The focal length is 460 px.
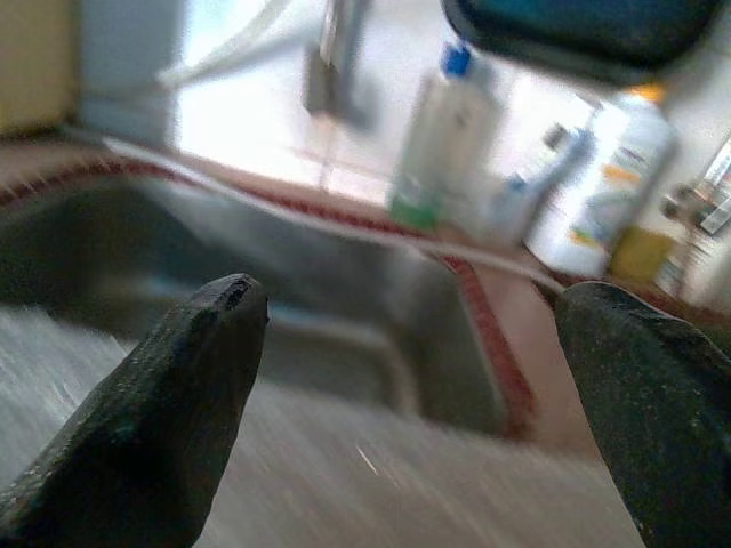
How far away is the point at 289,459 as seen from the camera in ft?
0.58

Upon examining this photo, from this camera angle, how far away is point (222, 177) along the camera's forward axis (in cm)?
52.2

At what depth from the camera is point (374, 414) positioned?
21.5 centimetres

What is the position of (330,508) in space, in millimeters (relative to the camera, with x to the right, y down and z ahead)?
(-13, 88, 165)

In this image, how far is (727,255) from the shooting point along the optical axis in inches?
20.91

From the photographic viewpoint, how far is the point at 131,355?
6.9cm

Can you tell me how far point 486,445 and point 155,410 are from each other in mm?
190

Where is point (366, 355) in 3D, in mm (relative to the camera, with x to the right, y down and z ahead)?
(0, 105, 530)

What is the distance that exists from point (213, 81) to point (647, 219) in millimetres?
555

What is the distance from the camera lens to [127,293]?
0.51 m

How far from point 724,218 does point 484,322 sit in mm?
346

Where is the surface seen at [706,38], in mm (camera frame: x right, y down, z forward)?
(318, -210, 430)

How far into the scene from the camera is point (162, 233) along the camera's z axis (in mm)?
508

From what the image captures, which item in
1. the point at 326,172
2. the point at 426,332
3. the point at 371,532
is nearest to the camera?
the point at 371,532

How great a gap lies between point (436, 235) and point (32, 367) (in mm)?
414

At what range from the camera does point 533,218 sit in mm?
553

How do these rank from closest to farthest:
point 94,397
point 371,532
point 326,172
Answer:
point 94,397, point 371,532, point 326,172

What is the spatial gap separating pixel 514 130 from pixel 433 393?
320 millimetres

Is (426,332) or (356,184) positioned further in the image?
(356,184)

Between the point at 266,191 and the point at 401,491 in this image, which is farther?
the point at 266,191

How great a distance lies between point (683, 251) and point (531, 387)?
1.255 feet

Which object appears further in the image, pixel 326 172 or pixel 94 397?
pixel 326 172

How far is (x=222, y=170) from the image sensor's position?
540 mm
